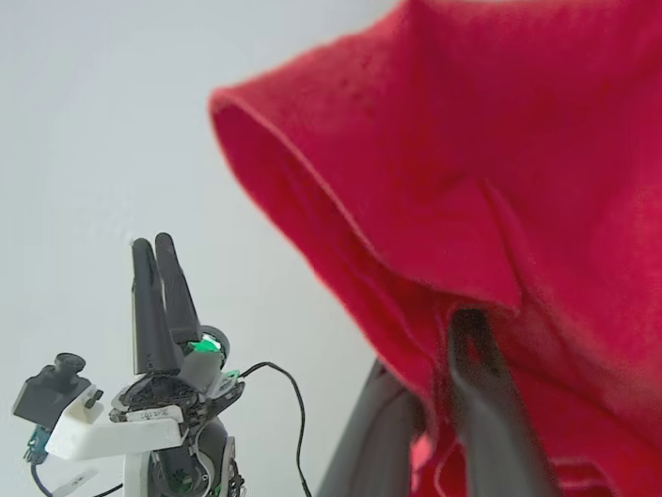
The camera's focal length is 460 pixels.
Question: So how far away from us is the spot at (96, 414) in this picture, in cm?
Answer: 32.2 cm

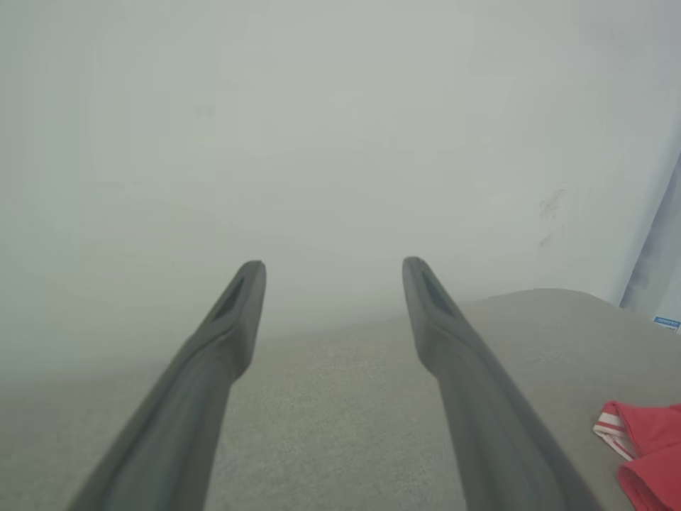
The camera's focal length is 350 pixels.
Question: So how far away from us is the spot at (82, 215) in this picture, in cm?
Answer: 42.1 cm

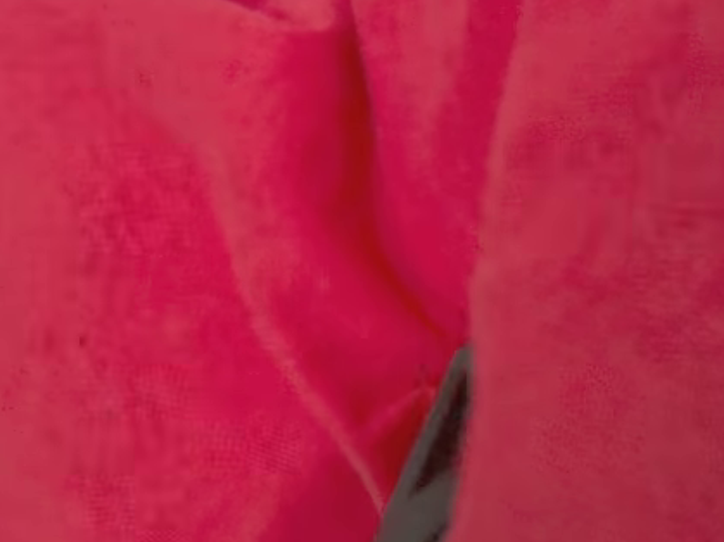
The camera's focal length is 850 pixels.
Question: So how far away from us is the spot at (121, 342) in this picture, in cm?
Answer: 15.1 cm

